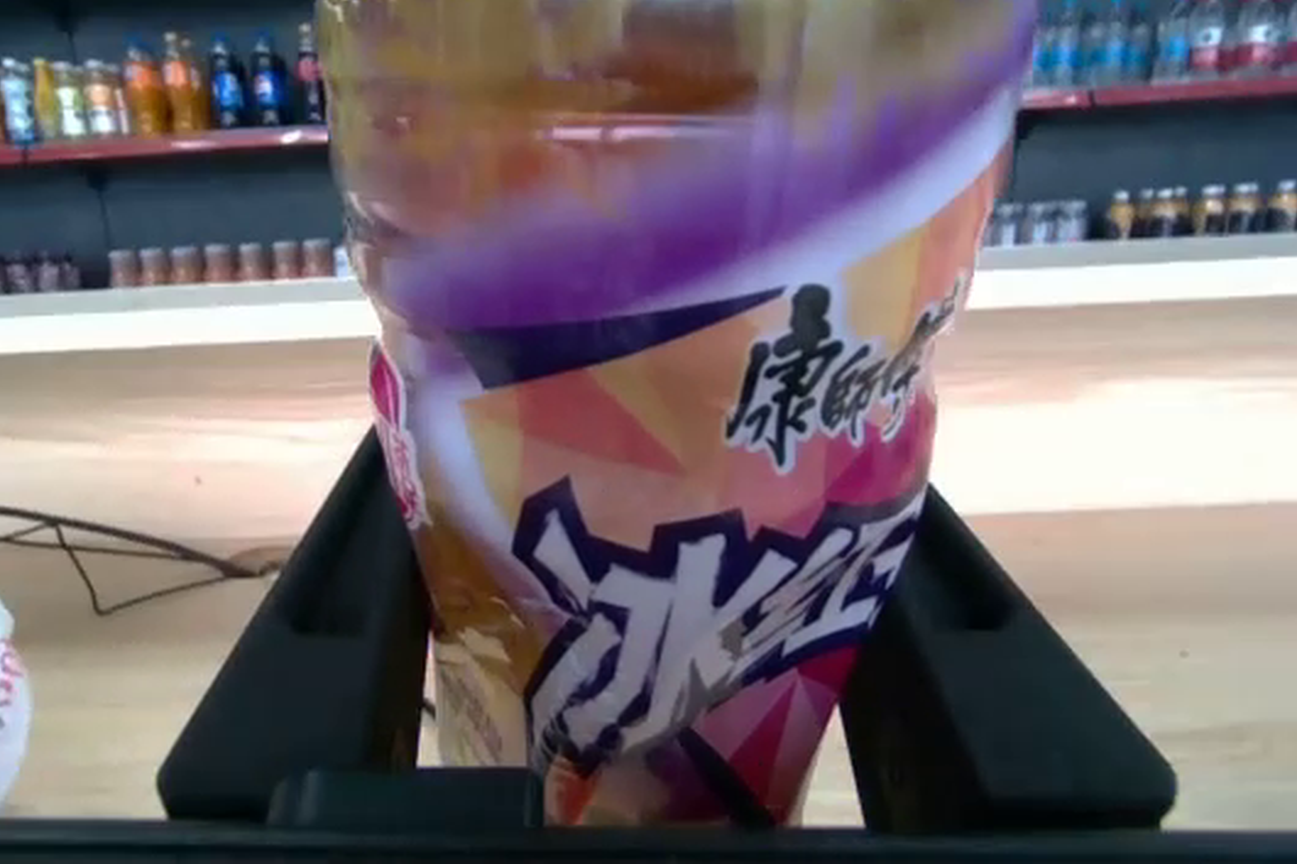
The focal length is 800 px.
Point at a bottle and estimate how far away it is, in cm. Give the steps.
Pixel: (228, 84)
Edge pixels: (223, 37), (232, 124)
Size in pixels = √((232 − 223)² + (124 − 37)²) = 87 px
Actual size ≈ 17.3 cm
Depth = focal length × actual size ÷ size in pixels = 800 × 17.3 ÷ 87 = 159.1 cm
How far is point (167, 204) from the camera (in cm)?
175.8
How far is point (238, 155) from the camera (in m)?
1.75
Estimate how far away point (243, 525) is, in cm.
55.7
